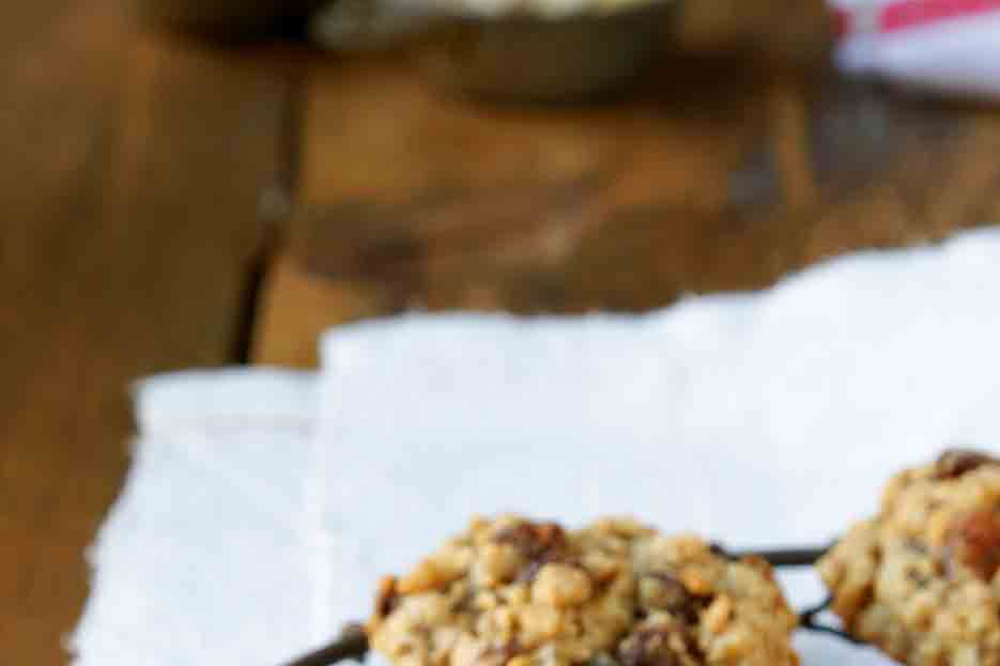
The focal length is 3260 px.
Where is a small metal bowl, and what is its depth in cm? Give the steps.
Location: (522, 31)
Opposite edges: (310, 31), (676, 24)
Size in pixels = √((676 - 310)² + (31 - 24)²) = 366 px
True size ≈ 8.5 cm
Distance = focal length × true size / size in pixels = 3260 × 8.5 / 366 = 75.7 cm
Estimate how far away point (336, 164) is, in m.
0.746
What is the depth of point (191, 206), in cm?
72.7
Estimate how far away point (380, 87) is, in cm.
78.8
